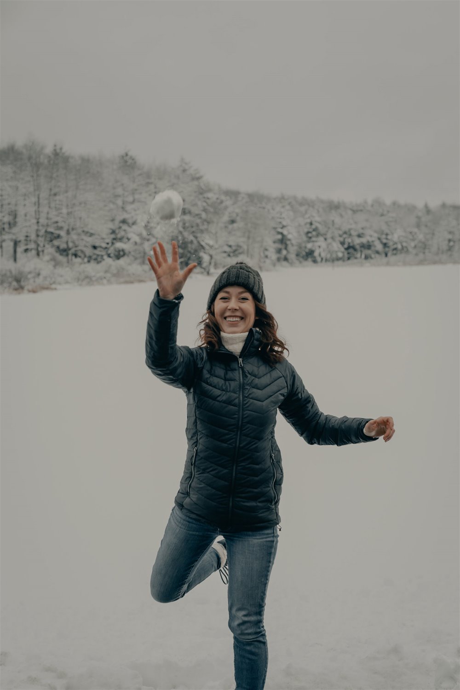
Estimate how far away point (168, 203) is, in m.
2.621
